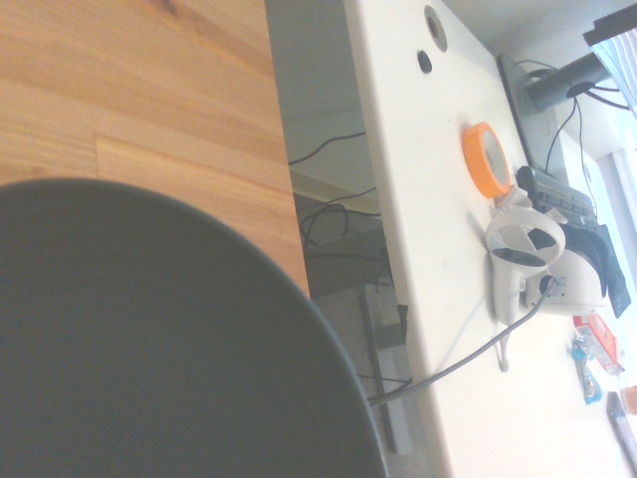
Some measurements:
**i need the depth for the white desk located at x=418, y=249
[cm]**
Its depth is about 62 cm.

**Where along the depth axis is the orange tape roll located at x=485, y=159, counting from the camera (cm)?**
Close to 81 cm.

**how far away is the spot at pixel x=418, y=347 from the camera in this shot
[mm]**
580 mm from the camera.

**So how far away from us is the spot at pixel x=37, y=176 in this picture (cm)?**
The depth is 31 cm.

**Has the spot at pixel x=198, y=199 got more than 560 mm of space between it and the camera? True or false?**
false

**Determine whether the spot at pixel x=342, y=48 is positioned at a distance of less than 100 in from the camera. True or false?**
true

